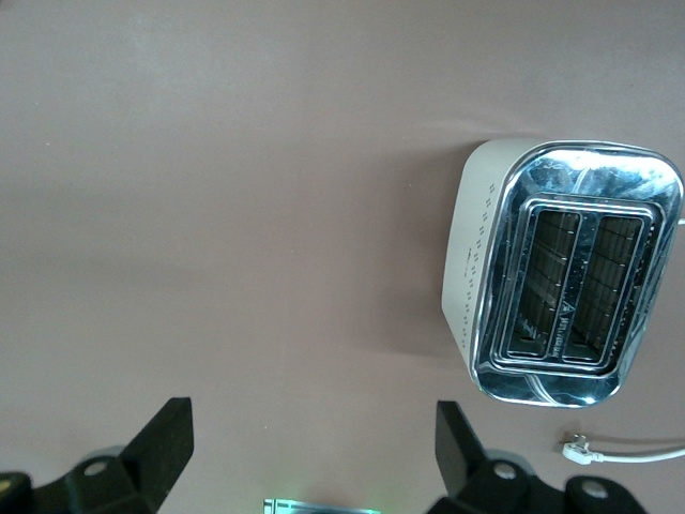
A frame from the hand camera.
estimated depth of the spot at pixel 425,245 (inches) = 21.3
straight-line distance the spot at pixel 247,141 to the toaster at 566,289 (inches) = 15.3
